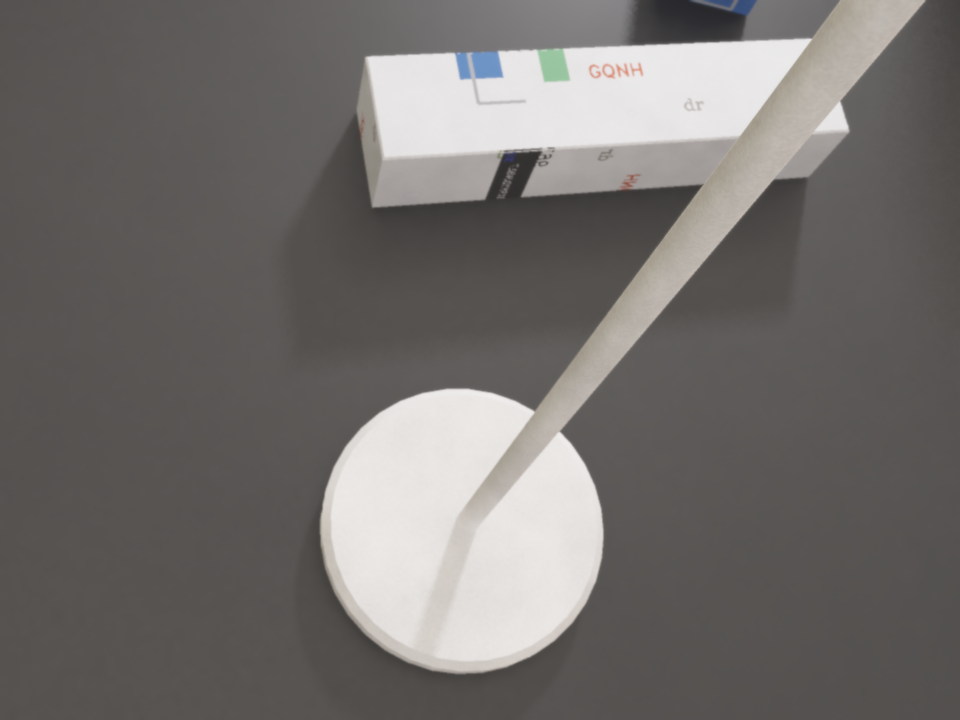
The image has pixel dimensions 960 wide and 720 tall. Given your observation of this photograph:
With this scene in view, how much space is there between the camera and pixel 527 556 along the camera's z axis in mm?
418

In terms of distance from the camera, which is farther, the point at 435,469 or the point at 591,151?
the point at 591,151

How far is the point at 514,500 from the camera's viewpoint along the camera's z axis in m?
0.425

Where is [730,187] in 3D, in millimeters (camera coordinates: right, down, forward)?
(39, -27, 185)

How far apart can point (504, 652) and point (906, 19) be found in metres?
0.300

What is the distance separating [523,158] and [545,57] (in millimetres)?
44

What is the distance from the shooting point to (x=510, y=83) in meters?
0.456

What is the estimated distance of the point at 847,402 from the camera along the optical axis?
480 mm

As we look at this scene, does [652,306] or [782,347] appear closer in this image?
[652,306]

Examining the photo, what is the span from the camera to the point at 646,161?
47.3cm

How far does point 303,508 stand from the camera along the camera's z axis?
1.390 ft

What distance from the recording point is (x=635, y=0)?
1.742 ft

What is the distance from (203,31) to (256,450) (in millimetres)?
179

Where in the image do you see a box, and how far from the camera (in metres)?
(568, 119), 0.455 metres

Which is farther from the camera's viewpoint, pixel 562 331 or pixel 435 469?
pixel 562 331

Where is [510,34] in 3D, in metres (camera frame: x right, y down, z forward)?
(0.013, -0.141, 0.512)

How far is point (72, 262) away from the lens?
0.440m

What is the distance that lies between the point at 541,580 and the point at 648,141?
0.569ft
